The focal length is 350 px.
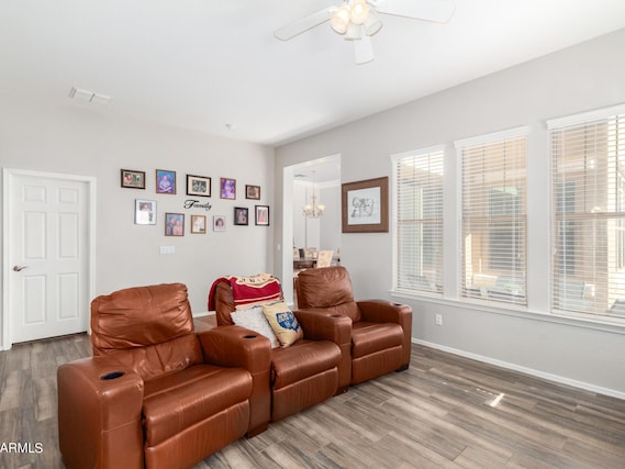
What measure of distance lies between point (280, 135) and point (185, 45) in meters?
2.75

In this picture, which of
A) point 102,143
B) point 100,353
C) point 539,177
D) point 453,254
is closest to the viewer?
point 100,353

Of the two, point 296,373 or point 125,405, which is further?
point 296,373

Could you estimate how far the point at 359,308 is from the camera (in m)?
3.74

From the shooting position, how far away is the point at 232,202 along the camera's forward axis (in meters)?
5.95

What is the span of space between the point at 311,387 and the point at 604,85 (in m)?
3.34

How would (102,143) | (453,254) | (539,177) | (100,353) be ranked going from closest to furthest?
(100,353)
(539,177)
(453,254)
(102,143)

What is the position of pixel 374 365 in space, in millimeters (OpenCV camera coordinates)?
(541, 1149, 3088)

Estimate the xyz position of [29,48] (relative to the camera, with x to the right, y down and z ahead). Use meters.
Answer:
(-2.48, -1.62, 3.12)

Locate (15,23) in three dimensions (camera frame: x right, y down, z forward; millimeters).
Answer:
(-2282, -1623, 2746)

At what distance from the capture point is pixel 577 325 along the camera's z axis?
9.74ft

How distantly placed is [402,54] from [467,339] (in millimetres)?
2901

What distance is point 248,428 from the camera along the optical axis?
2.25m

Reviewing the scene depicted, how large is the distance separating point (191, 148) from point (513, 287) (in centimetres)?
473

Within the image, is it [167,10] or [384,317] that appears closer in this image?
[167,10]

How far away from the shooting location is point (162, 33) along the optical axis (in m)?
2.85

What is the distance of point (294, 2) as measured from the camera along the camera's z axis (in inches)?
97.2

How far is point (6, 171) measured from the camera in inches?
159

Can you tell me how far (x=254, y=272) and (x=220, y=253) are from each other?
0.75 m

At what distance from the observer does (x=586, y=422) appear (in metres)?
2.44

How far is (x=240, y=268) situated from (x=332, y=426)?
3.95 meters

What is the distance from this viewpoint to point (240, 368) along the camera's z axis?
7.35 ft

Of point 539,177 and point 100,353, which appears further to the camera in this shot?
point 539,177
